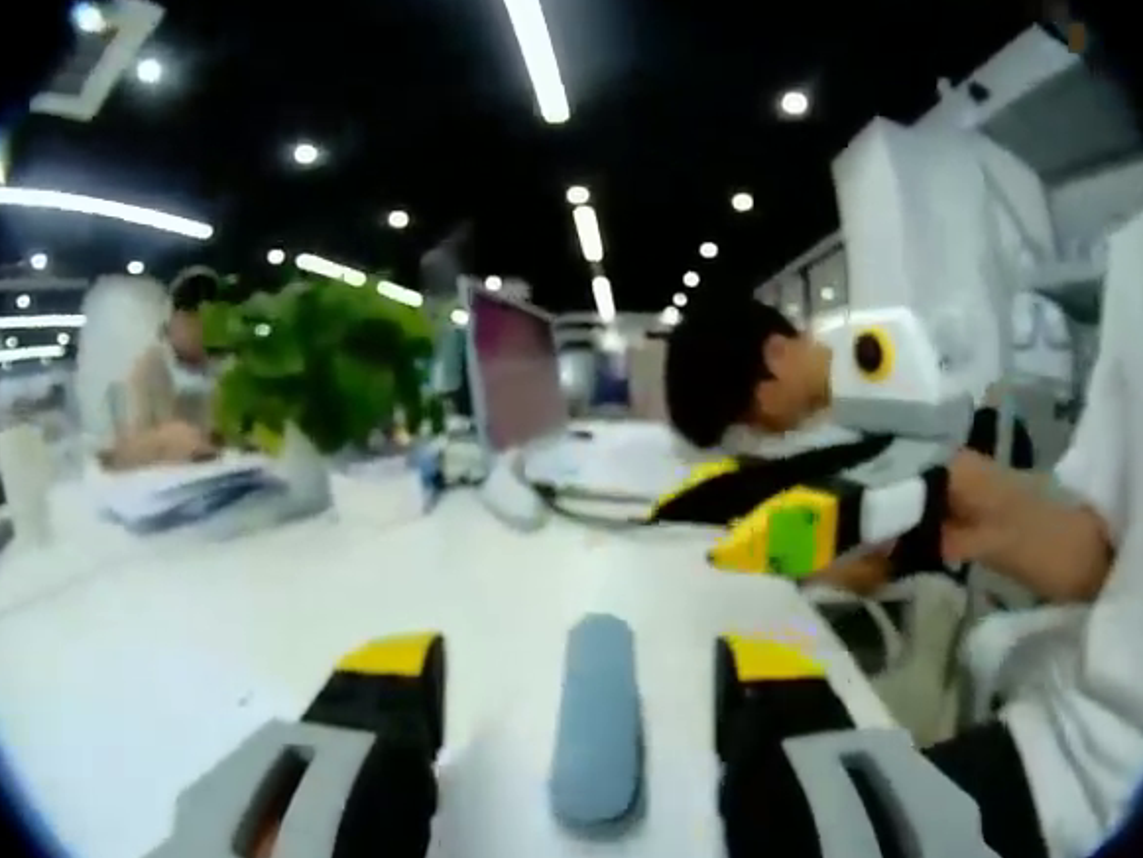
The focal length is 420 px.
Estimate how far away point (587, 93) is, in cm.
211.4
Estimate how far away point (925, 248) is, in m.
1.589
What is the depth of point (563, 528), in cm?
36.9
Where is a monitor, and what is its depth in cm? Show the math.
Location: (514, 363)
Endpoints: (505, 298), (524, 443)
Apparent size = sqrt((524 - 505)^2 + (443 - 298)^2) = 146 px
Actual size ≈ 21.8 cm
Distance = focal length * actual size / apparent size = 420 * 21.8 / 146 = 62.7 cm
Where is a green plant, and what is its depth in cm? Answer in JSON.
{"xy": [327, 357], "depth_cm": 34.0}
